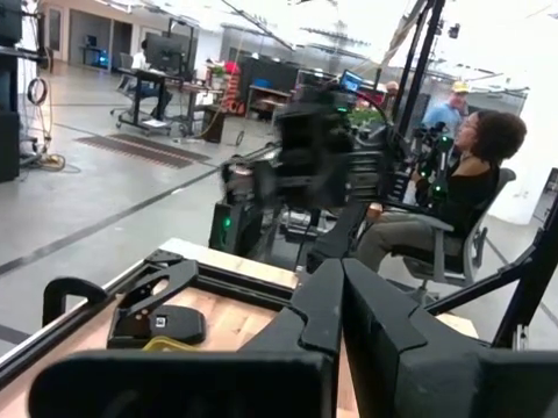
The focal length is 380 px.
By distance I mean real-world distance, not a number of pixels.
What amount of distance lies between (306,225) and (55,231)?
177.5 cm

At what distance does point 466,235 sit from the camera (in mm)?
1898

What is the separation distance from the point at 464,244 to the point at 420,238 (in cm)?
25.0

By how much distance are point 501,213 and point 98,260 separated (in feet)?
16.523

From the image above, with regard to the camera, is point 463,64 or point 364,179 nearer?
point 364,179

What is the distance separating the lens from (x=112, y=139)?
539.9 centimetres

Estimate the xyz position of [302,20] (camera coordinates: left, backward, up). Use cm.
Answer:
(-33.6, -514.3, 258.8)

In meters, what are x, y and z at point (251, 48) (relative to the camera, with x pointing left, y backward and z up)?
(0.381, -5.506, 2.331)

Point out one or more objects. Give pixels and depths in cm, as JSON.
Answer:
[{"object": "seated person", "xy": [449, 203], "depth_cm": 186.2}]

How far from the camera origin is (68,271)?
2334 mm

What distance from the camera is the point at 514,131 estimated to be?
166.2cm

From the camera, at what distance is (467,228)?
1.875 m

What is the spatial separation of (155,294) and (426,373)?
0.610 metres

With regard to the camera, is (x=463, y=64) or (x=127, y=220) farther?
(x=463, y=64)

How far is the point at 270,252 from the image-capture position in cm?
274.9

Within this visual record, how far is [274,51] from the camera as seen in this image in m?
5.422

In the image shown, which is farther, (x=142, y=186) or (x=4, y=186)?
(x=142, y=186)

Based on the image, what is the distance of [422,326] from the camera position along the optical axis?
0.209ft
